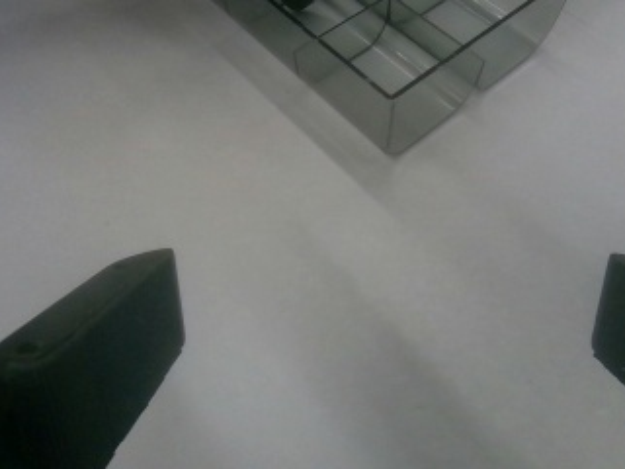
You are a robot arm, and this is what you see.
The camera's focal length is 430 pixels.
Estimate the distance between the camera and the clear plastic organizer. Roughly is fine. 218 mm
